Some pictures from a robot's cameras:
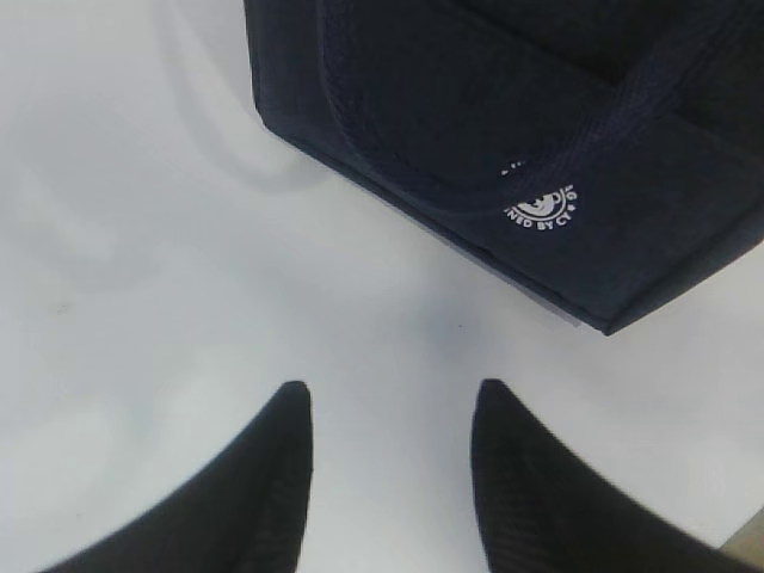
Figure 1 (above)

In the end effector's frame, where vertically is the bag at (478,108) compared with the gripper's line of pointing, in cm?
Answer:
up 5.2
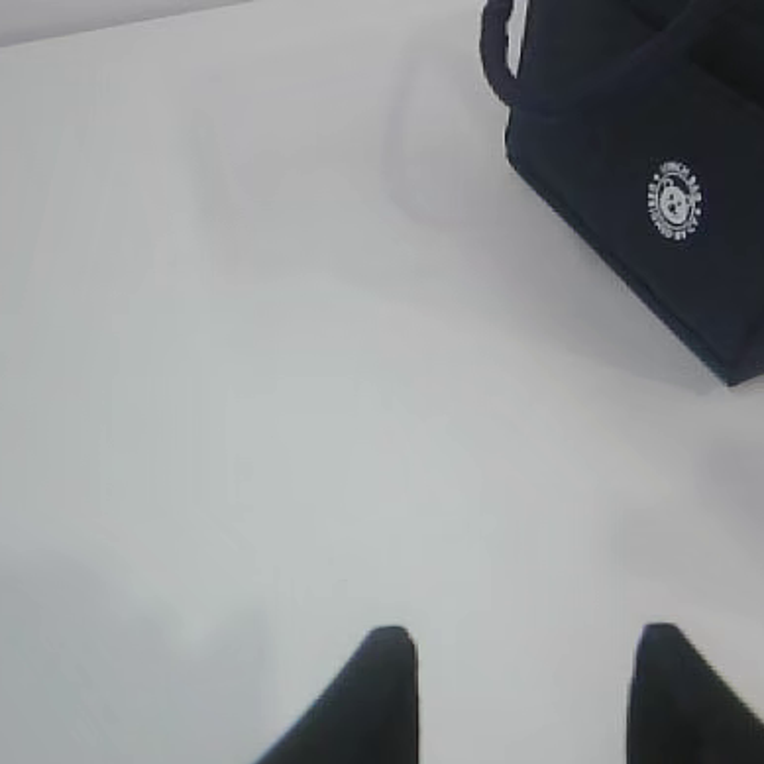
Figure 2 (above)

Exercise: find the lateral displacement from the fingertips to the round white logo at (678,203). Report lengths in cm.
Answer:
right 7.2
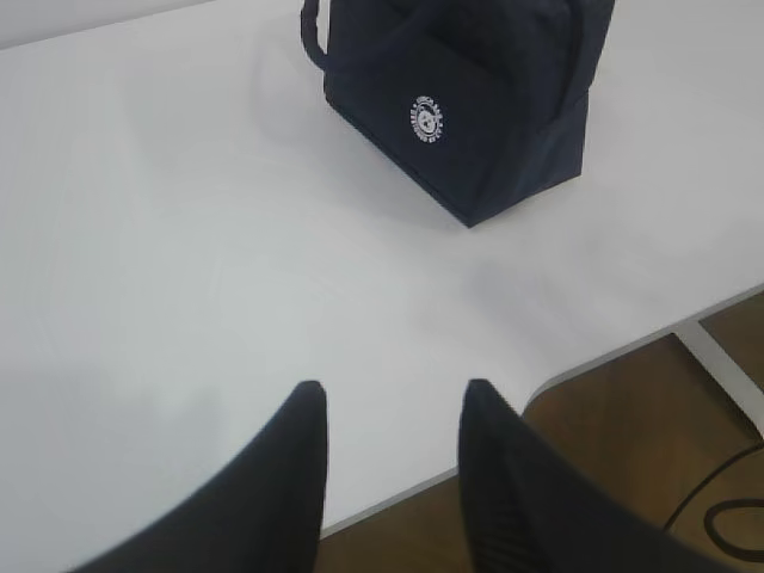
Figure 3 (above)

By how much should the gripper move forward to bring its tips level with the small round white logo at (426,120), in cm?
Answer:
35.0
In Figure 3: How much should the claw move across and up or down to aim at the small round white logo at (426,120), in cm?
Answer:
right 2.8 / up 2.1
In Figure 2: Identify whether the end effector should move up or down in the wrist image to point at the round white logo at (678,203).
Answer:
up
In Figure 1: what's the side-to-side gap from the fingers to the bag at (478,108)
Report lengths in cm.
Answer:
right 3.3
